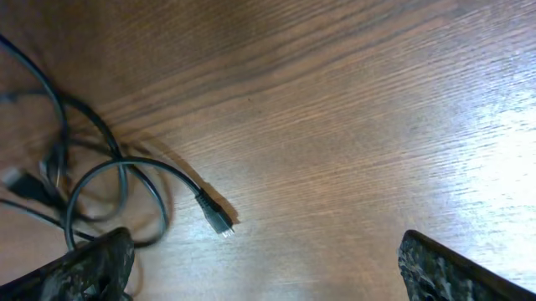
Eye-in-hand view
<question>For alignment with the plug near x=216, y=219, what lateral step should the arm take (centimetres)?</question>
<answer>Left 4.2 cm.</answer>
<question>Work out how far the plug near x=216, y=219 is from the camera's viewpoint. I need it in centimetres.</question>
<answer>23.0 cm.</answer>
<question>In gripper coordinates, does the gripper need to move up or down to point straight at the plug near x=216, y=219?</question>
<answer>Down.</answer>
